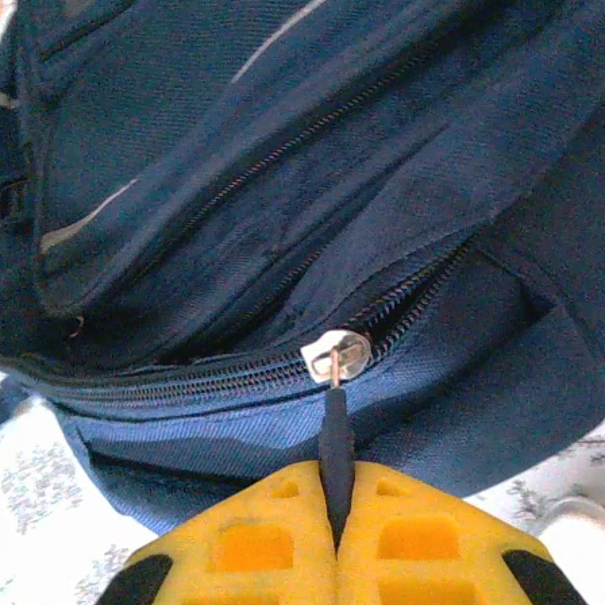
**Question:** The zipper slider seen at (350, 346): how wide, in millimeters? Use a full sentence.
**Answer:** In reality, the zipper slider seen at (350, 346) is 13 millimeters wide.

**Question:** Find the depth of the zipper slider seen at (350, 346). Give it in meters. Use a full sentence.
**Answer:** Measured from the camera, the zipper slider seen at (350, 346) is 0.103 meters away.

